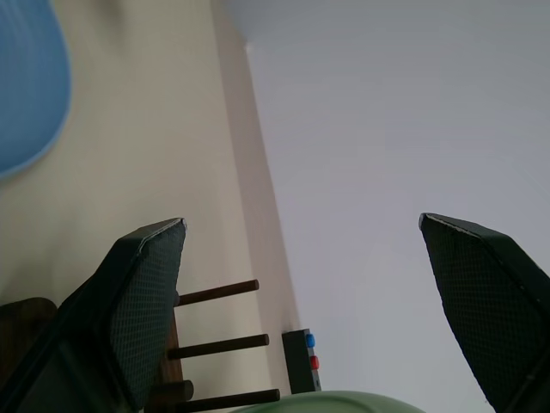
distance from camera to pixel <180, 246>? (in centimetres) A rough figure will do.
10

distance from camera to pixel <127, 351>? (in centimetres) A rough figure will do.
6

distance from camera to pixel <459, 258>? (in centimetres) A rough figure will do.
8

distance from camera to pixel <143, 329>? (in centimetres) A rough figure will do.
7

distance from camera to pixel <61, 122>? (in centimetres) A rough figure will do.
21

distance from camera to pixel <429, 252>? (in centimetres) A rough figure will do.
10

